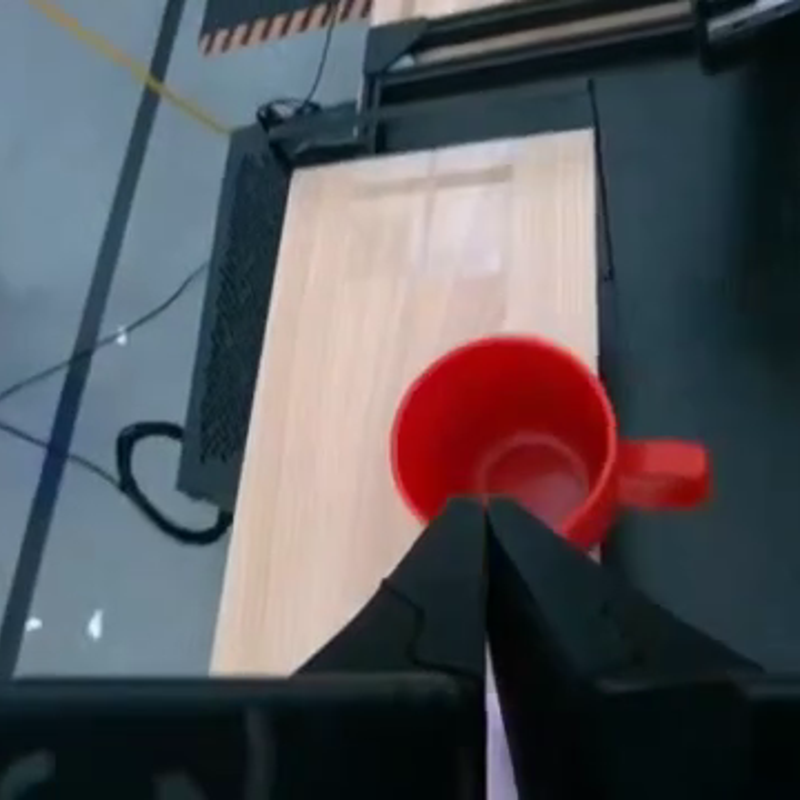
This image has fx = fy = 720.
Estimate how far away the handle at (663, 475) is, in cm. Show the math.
Real size: about 2.6 cm
Endpoints: (663, 441), (663, 507)
Apparent size = 507 - 441 = 66 px
Depth = focal length * real size / apparent size = 720 * 2.6 / 66 = 28.4 cm
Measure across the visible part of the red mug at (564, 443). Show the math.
Real size: about 11.9 cm
Endpoints: (397, 416), (708, 467)
Apparent size = sqrt((708 - 397)^2 + (467 - 416)^2) = 315 px
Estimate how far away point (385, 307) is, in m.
0.416
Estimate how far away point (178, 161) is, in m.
1.969
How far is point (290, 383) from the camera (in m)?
0.415
